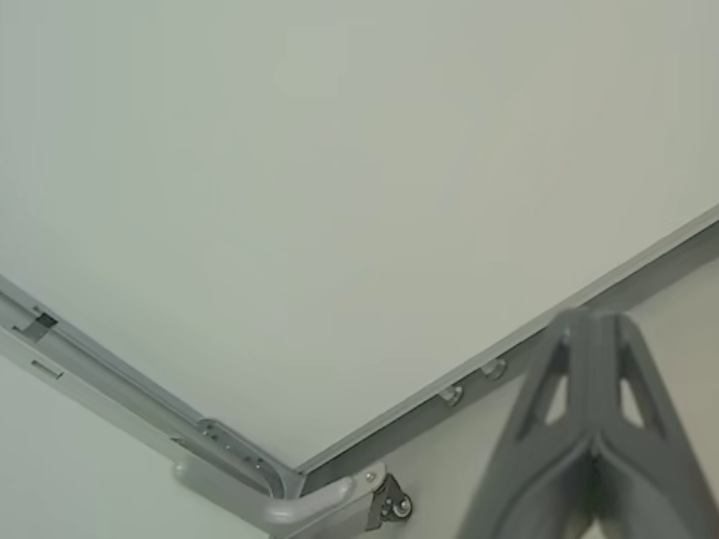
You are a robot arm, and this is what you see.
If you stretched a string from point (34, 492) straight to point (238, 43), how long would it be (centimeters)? 57.8 centimeters
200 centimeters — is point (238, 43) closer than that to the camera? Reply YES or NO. YES
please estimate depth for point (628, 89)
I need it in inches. 30.9 inches
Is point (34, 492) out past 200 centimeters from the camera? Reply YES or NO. NO
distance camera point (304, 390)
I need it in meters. 1.151 meters
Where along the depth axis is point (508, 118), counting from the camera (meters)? 0.841 meters
